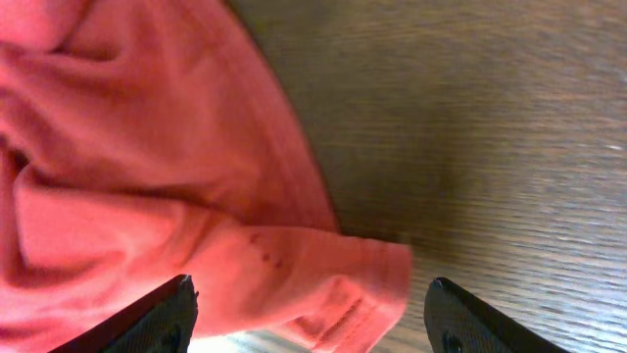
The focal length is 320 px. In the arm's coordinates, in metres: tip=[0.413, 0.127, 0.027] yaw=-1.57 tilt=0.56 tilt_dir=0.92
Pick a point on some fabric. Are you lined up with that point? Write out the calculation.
Fabric: pixel (162, 185)
Going straight down, the gripper lands at: (346, 259)
Gap right in the picture ≈ -0.098 m
Gap up in the picture ≈ 0.023 m
Picture right, in the arm's axes = (cos(yaw), sin(yaw)) = (cos(-1.57), sin(-1.57)) = (0.001, -1.000)
Picture up, in the arm's axes = (-sin(yaw), cos(yaw)) = (1.000, 0.001)
Move = gap right × picture right + gap up × picture up = -0.098 × (0.001, -1.000) + 0.023 × (1.000, 0.001) = (0.023, 0.098) m
Goal = tip + move = (0.413, 0.127) + (0.023, 0.098) = (0.436, 0.225) m
Distance to move = √(0.023² + 0.098²) = 0.101 m
Lined up (within 0.02 m)? 0.101 ≥ 0.02, so no
